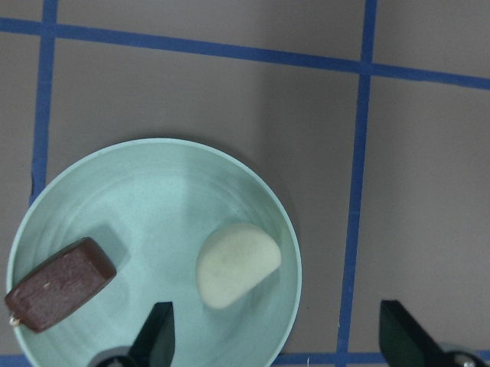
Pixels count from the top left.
Along the approach vector, what's the offset from the TCP to the plate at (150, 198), in centimetres? Just the number.
=> 10.4
which way in the cam pic up or down so the jaws face the plate
=> up
Align with the plate: left or right?
=> left
